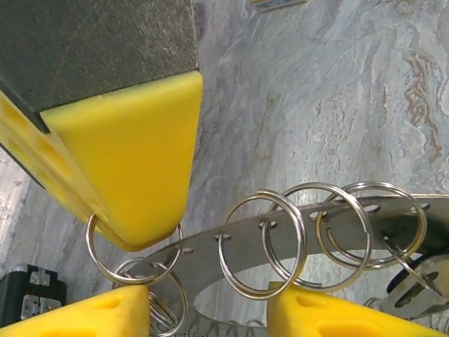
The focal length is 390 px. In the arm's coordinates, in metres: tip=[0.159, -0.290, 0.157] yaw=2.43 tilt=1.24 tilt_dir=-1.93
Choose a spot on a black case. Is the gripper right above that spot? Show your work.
Black case: at (29, 291)
Going straight down, the gripper lands at: (205, 304)
Error right in the image ≈ -0.339 m
Error up in the image ≈ 0.100 m
Image right, in the arm's axes = (cos(yaw), sin(yaw)) = (cos(2.43), sin(2.43)) = (-0.757, 0.653)
Image up, in the arm's axes = (-sin(yaw), cos(yaw)) = (-0.653, -0.757)
Move = error right × image right + error up × image up = -0.339 × (-0.757, 0.653) + 0.100 × (-0.653, -0.757) = (0.191, -0.297) m
Target = tip + move = (0.159, -0.290) + (0.191, -0.297) = (0.350, -0.587) m
Length of the move = √(0.191² + (-0.297)²) = 0.353 m
Lined up (within 0.02 m)? 0.353 ≥ 0.02, so no
